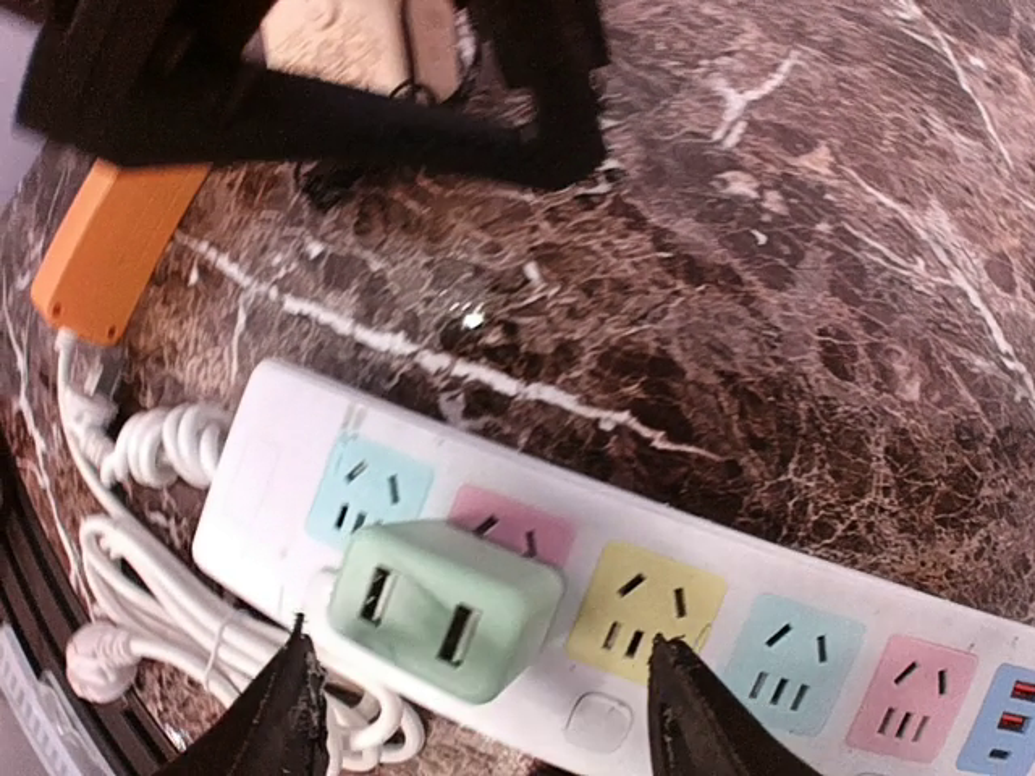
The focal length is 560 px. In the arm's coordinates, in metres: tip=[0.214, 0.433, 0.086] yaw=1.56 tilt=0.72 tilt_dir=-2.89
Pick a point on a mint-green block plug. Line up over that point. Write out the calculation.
Mint-green block plug: pixel (458, 610)
Going straight down, the gripper lands at: (508, 666)
Offset right in the picture ~ -0.009 m
Offset up in the picture ~ 0.011 m
Picture right, in the arm's axes = (cos(yaw), sin(yaw)) = (cos(1.56), sin(1.56)) = (0.011, 1.000)
Picture up, in the arm's axes = (-sin(yaw), cos(yaw)) = (-1.000, 0.011)
Move = offset right * picture right + offset up * picture up = -0.009 * (0.011, 1.000) + 0.011 * (-1.000, 0.011) = (-0.011, -0.009) m
New position = tip + move = (0.214, 0.433) + (-0.011, -0.009) = (0.203, 0.424) m
Distance to move = sqrt((-0.011)**2 + (-0.009)**2) = 0.014 m
Lined up already (within 0.02 m)? 0.014 < 0.02, so yes
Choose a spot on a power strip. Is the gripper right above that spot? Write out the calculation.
Power strip: pixel (878, 678)
Going straight down, the gripper lands at: (508, 666)
Offset right in the picture ~ 0.091 m
Offset up in the picture ~ -0.020 m
Picture right, in the arm's axes = (cos(yaw), sin(yaw)) = (cos(1.56), sin(1.56)) = (0.011, 1.000)
Picture up, in the arm's axes = (-sin(yaw), cos(yaw)) = (-1.000, 0.011)
Move = offset right * picture right + offset up * picture up = 0.091 * (0.011, 1.000) + (-0.020) * (-1.000, 0.011) = (0.021, 0.091) m
New position = tip + move = (0.214, 0.433) + (0.021, 0.091) = (0.235, 0.524) m
Distance to move = sqrt(0.021**2 + 0.091**2) = 0.093 m
Lined up (within 0.02 m)? 0.093 >= 0.02, so no
